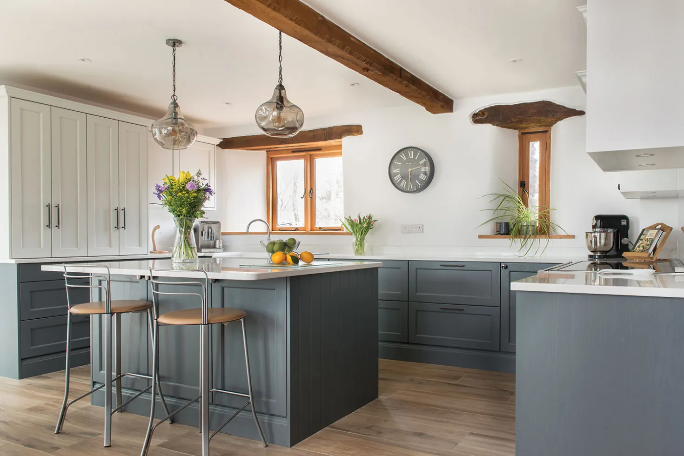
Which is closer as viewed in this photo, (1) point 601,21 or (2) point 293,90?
(1) point 601,21

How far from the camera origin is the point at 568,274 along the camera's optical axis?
2527 mm

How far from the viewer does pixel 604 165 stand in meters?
2.92

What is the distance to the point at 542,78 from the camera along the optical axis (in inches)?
175

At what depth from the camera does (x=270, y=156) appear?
6.52 meters

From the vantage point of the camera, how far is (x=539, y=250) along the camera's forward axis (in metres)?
4.82

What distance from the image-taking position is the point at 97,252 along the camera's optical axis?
4.80 metres

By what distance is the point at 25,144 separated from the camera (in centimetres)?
426

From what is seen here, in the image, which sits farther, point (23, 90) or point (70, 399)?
point (23, 90)

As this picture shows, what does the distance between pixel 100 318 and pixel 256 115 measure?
5.27 feet

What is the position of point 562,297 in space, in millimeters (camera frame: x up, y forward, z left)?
(-254, 1980, -807)

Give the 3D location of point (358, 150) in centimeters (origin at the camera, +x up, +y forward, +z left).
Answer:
(81, 568, -17)

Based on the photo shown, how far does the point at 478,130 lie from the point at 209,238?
3.18 m

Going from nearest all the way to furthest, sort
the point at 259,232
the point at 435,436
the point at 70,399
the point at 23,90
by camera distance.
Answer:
the point at 435,436 → the point at 70,399 → the point at 23,90 → the point at 259,232

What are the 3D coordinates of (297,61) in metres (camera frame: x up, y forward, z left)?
(1.25, 4.06, 0.34)

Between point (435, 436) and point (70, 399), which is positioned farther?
point (70, 399)

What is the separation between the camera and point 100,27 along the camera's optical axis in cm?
341

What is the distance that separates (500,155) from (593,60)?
8.53 ft

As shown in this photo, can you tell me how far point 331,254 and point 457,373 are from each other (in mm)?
1641

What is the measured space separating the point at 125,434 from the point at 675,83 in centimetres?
319

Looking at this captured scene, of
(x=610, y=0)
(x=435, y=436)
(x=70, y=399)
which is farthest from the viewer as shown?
(x=70, y=399)

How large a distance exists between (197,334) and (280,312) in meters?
0.61

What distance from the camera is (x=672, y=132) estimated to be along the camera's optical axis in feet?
7.57
